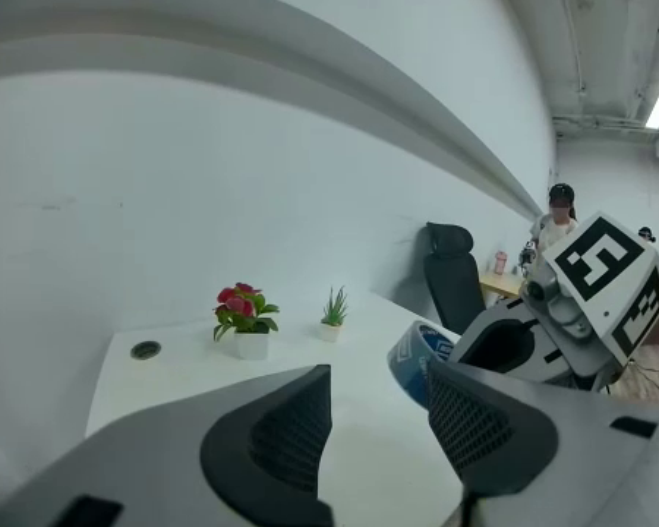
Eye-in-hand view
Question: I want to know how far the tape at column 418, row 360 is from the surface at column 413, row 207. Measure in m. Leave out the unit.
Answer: 0.824

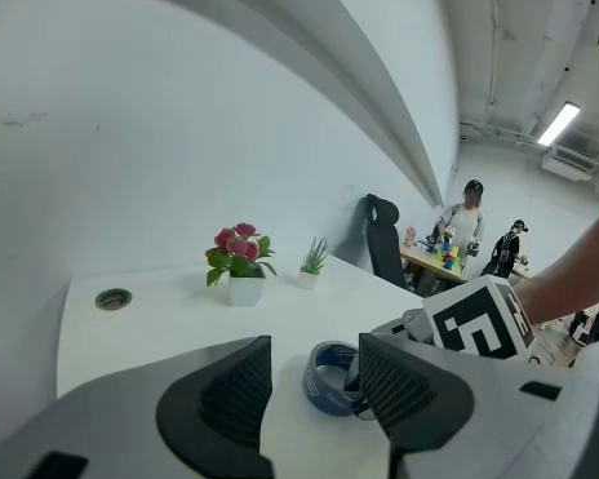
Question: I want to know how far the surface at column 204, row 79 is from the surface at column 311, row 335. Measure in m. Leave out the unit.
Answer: 0.564

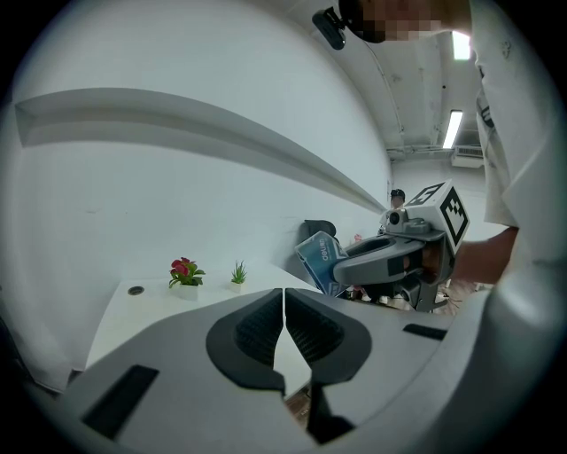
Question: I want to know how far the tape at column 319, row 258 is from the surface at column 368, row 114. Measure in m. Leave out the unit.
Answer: 2.886

